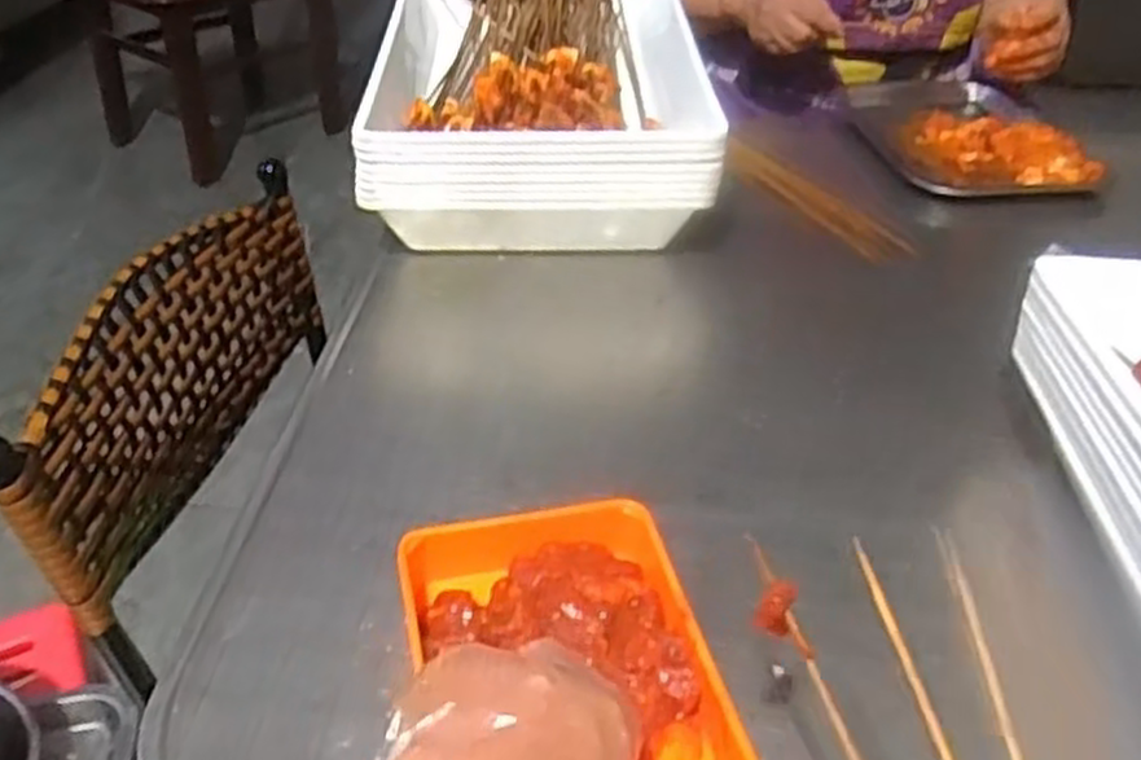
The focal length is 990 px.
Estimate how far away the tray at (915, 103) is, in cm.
93.8
